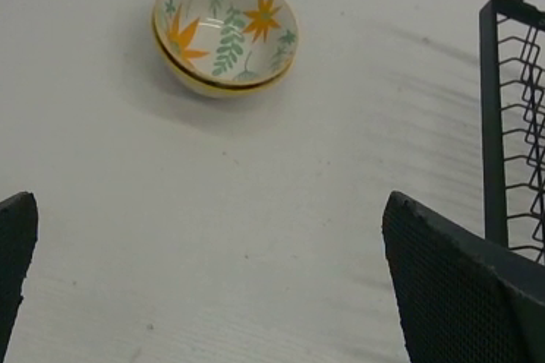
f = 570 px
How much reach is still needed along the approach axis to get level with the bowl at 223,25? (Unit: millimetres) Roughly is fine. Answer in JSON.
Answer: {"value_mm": 342}
